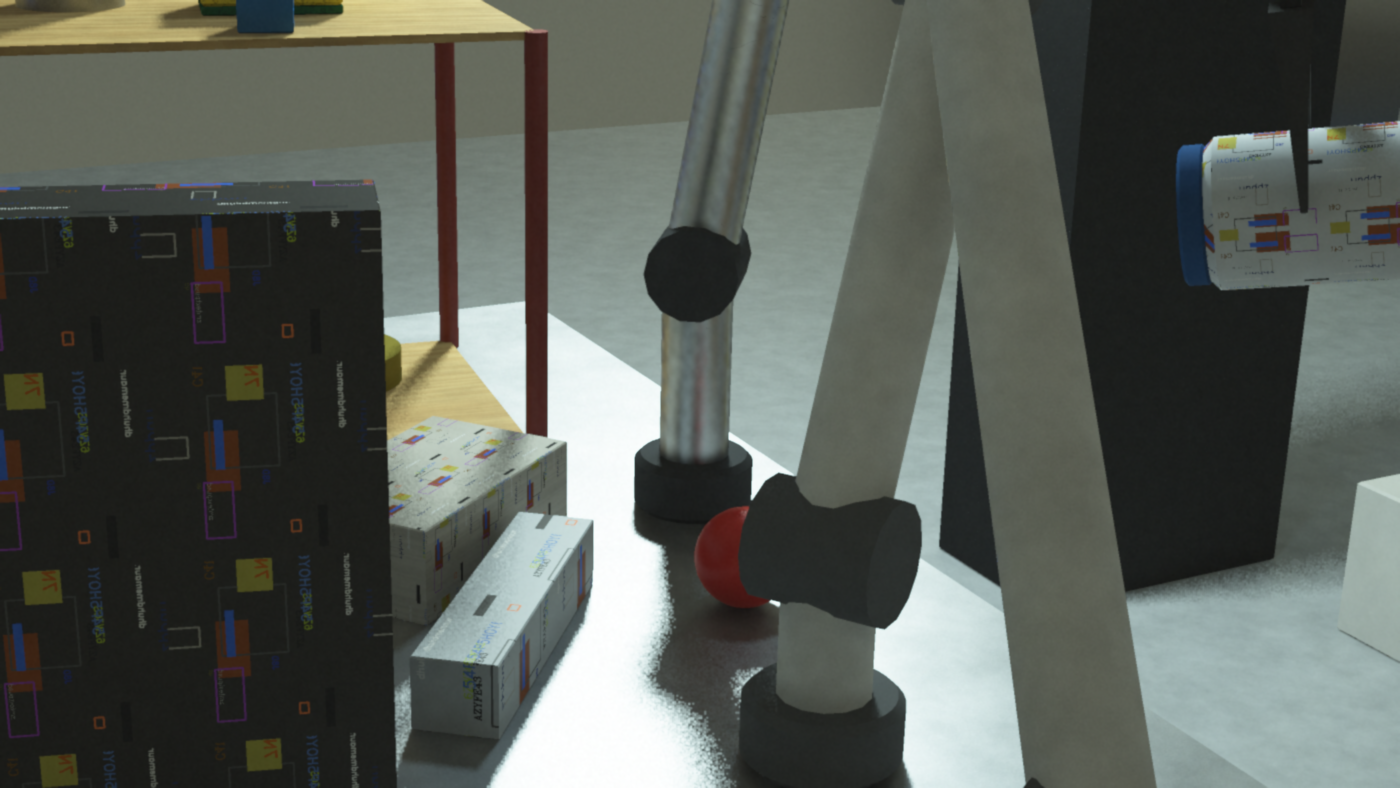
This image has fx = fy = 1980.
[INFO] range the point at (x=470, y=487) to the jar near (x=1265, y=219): 47 centimetres
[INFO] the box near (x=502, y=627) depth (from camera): 99 centimetres
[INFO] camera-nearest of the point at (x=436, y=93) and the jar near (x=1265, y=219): The jar near (x=1265, y=219)
